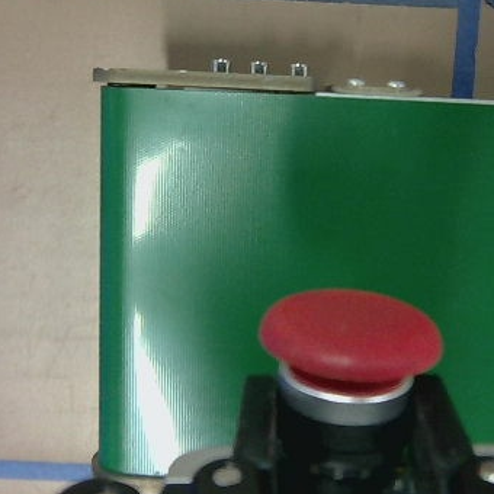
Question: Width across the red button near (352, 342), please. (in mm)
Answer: 41 mm

